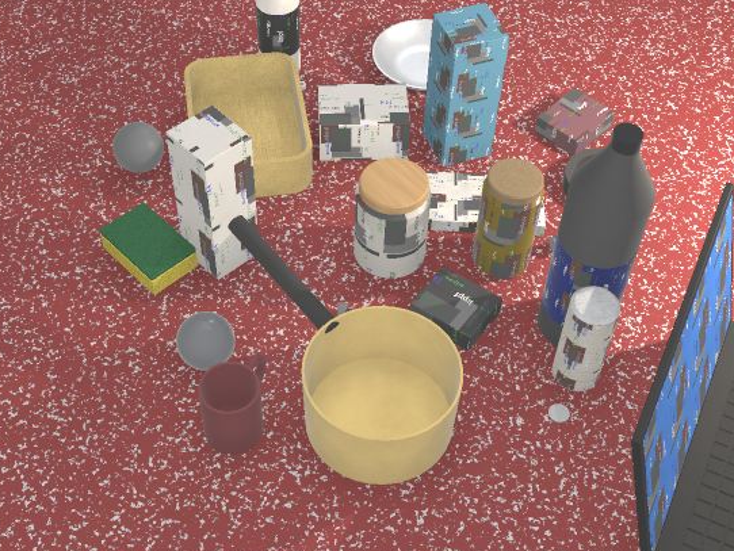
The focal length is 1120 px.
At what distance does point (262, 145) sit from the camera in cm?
151.2

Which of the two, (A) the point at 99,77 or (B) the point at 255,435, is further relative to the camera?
(A) the point at 99,77

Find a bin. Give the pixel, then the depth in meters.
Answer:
[260, 111], 1.555 meters

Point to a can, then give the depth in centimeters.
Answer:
(585, 337), 119.8 centimeters

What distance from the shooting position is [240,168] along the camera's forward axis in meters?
1.262

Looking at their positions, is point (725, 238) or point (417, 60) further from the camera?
point (417, 60)

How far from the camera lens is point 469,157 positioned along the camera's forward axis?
4.937 ft

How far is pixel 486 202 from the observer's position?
4.253ft

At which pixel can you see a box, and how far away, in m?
(574, 122), 1.520 m

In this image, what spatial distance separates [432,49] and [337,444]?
54.3cm

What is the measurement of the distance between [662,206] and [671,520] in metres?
0.460

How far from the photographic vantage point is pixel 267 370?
1286 millimetres

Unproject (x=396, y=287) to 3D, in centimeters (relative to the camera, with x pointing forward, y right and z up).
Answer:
(136.8, 3.6, -1.5)

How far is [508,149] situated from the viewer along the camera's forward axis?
1.525 meters

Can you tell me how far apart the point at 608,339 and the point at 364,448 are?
11.46 inches

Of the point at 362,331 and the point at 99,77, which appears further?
the point at 99,77

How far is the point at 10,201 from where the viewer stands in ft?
4.723

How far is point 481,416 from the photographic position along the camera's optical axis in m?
1.256

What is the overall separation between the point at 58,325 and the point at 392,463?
44.1 centimetres

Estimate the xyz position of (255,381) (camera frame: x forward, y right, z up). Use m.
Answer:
(1.188, -0.119, -0.112)
